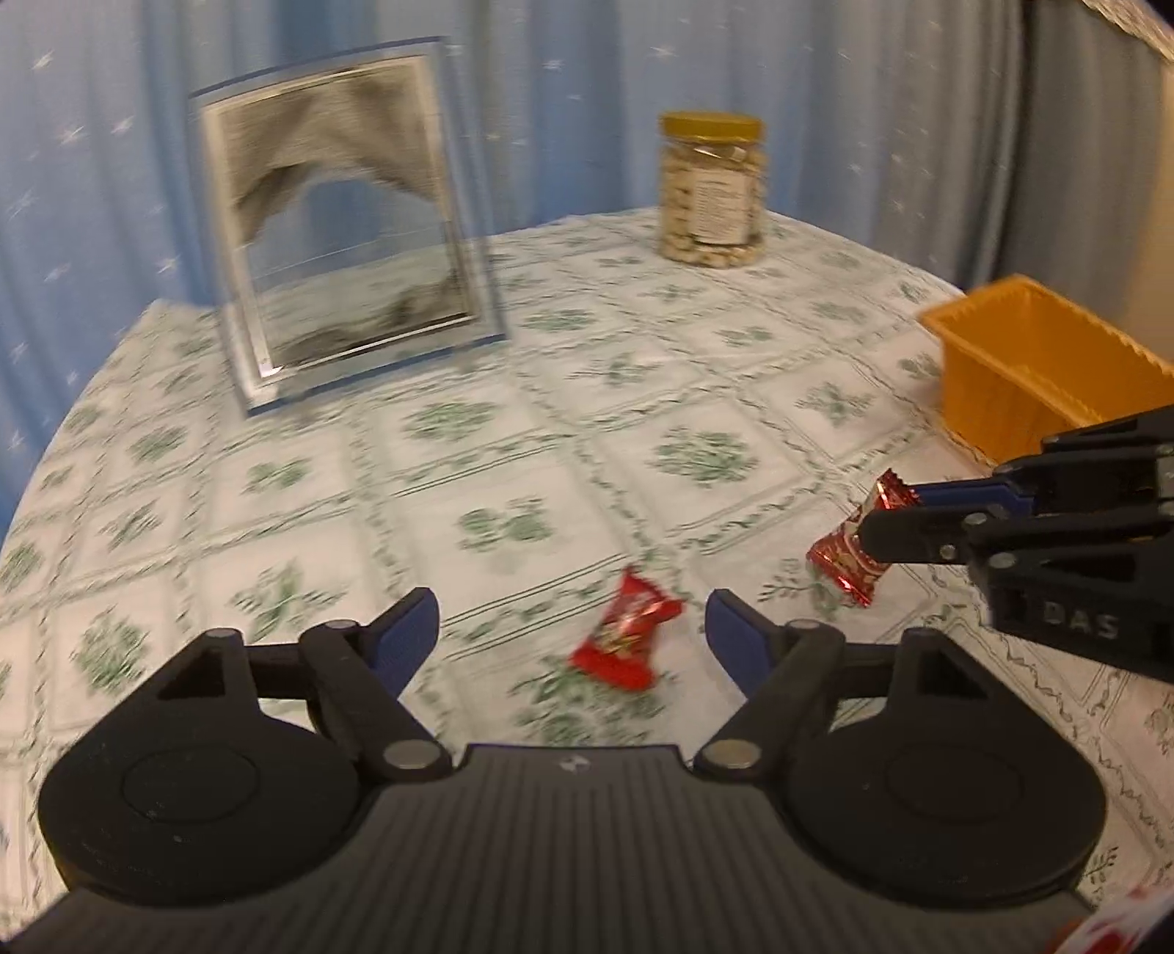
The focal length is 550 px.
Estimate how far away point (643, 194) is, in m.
0.666
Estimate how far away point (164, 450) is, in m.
0.282
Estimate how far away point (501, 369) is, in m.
0.323
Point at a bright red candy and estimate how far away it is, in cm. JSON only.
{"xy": [624, 643], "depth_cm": 17.1}
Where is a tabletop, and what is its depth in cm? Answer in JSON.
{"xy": [514, 456], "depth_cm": 26.3}
